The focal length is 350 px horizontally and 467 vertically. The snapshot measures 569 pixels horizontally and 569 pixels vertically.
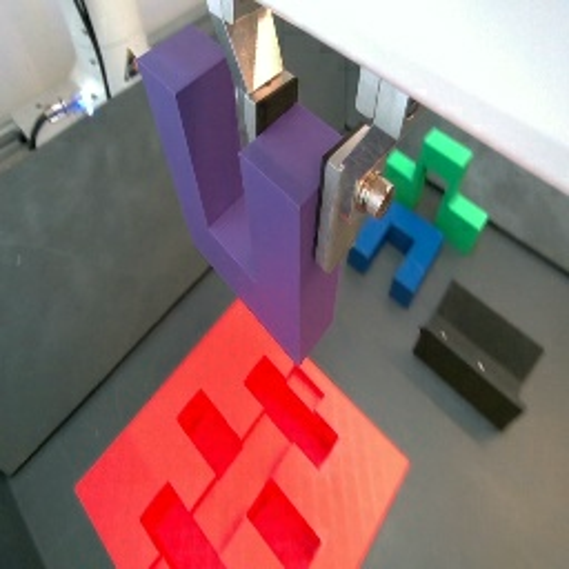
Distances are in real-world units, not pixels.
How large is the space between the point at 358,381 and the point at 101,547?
1.029ft

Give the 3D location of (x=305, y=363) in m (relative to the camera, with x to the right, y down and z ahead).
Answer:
(0.031, 0.063, 0.385)

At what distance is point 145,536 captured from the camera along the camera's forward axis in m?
0.309

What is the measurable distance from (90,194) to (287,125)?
359 millimetres

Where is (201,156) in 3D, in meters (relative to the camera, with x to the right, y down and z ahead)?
(-0.040, -0.051, 0.182)

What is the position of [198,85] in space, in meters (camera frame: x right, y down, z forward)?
(-0.037, -0.071, 0.162)

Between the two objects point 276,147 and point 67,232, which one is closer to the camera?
point 276,147

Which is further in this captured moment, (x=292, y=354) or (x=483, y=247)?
(x=483, y=247)

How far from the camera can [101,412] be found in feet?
1.370

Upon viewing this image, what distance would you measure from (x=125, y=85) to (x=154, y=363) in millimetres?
346

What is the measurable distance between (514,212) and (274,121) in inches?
20.62

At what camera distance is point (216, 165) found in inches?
7.60

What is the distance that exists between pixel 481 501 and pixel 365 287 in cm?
23.2

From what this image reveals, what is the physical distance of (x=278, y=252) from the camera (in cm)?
15.3

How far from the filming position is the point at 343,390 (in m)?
0.427

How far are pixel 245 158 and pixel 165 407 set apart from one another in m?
0.285

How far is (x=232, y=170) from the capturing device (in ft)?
0.671

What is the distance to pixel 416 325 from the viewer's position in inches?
18.36

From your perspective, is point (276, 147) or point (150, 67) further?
point (150, 67)

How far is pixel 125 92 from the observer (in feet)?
1.414

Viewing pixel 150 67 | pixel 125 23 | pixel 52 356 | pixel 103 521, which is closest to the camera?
pixel 150 67

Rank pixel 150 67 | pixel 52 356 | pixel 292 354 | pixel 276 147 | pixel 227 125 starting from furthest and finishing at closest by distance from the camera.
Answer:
pixel 52 356 > pixel 292 354 > pixel 227 125 > pixel 150 67 > pixel 276 147

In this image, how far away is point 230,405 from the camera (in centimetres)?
36.4
